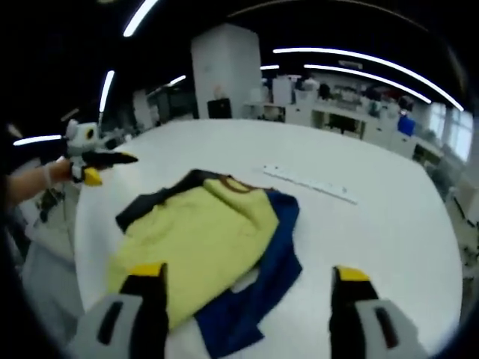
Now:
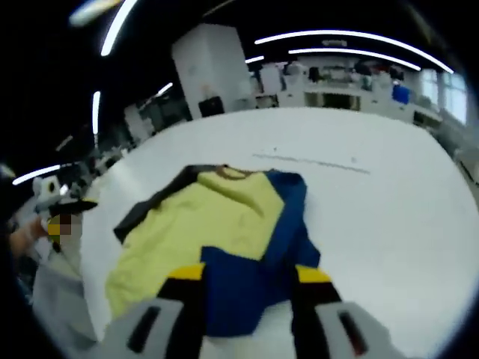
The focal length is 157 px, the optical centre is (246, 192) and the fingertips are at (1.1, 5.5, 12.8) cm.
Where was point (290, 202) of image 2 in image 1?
[284, 221]
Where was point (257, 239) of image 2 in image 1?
[252, 249]
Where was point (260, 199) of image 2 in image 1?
[259, 214]
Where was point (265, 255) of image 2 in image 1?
[259, 264]
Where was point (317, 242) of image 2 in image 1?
[302, 259]
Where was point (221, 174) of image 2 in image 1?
[225, 184]
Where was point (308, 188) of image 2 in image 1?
[301, 211]
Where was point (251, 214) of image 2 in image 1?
[249, 226]
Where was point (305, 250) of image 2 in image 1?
[291, 264]
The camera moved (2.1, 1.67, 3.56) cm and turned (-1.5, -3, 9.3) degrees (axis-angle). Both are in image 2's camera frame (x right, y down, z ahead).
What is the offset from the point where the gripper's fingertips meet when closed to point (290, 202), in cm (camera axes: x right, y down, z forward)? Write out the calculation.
Same point in image 1: (284, 221)
Lens distortion: small
Corrected for the turn = (284, 221) rotated by (1.5, 3, -9.3) degrees = (297, 210)
Shift in y = 210 - 202 = 8 px, too small to triangulate
Depth: about 20.3 cm
Right of the camera: about 5.9 cm
Down from the camera: about 1.3 cm
Offset = (right, down, depth) - fingertips = (5.9, 1.3, 20.3) - (1.1, 5.5, 12.8) = (4.8, -4.2, 7.5) cm
Between the fingers? no
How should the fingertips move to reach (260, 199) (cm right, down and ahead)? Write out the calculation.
Same point in image 1: (259, 214)
Lens distortion: small
Corrected for the turn = (259, 214) rotated by (1.5, 3, -9.3) degrees = (270, 207)
Shift in x = 270 - 260 = 10 px
Pixels from centre = 270 - 246 = 24 px
Depth = (focal length * move right - pixels from centre * move ahead) / shift = (157 * 2.1 - 24 * 3.56) / 10 = (329.7 - 85.44) / 10 = 244.26 / 10 = 24.4 cm
Right of the camera = (x - centre x) * depth / focal length = (260 - 246) * 24.4 / 157 = 2.2 cm
Down from the camera = (y - centre y) * depth / focal length = (199 - 192) * 24.4 / 157 = 1.1 cm
Offset = (right, down, depth) - fingertips = (2.2, 1.1, 24.4) - (1.1, 5.5, 12.8) = (1.1, -4.4, 11.6) cm
Between the fingers? no
